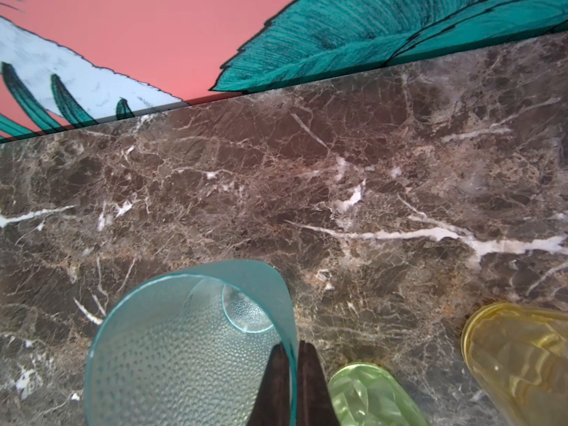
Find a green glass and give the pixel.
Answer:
(369, 398)

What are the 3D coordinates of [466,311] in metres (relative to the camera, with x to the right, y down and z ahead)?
(0.134, 0.067, 0.169)

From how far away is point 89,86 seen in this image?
23.1cm

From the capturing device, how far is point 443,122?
187 mm

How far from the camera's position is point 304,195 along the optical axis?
0.20 meters

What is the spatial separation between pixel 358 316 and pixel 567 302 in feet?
0.46

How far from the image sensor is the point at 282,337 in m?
0.08

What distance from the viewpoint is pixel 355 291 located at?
187 mm

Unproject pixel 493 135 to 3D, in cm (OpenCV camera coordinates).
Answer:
(15.9, -5.5, 17.8)

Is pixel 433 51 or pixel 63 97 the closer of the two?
pixel 433 51

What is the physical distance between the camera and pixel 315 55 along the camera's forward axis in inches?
8.22

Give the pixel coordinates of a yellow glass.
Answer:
(542, 368)

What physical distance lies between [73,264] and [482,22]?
41.6 cm

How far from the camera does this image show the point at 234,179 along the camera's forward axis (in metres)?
0.22

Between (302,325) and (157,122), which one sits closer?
(302,325)

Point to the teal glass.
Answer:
[180, 350]

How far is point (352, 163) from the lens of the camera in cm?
19.9

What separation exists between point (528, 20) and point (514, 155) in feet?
0.32

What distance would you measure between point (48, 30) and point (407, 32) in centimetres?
26.6

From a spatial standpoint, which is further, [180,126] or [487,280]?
[180,126]
